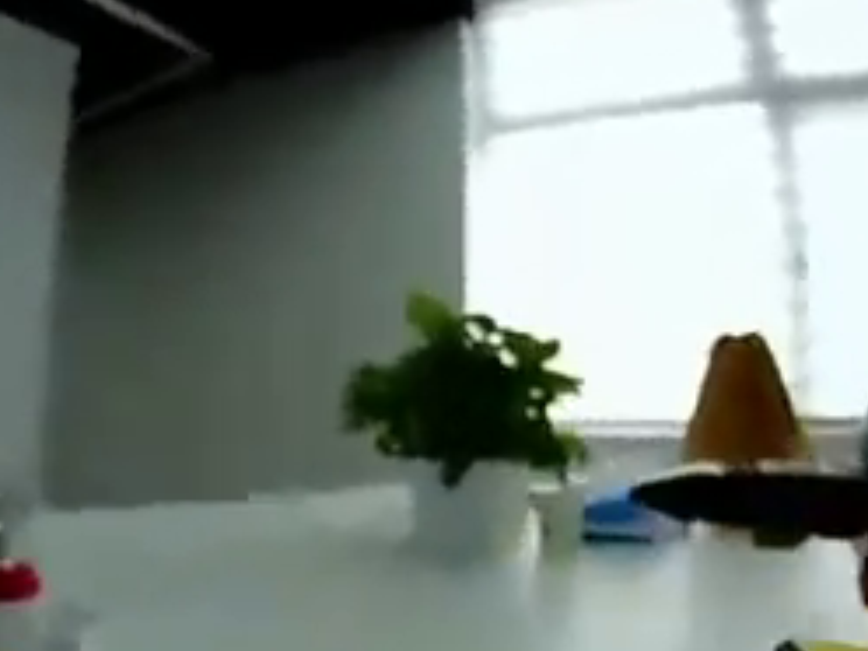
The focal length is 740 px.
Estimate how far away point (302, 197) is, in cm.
312.8
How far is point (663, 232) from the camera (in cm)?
236.4
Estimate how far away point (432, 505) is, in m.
1.02
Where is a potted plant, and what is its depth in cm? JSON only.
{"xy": [463, 400], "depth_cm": 102.4}
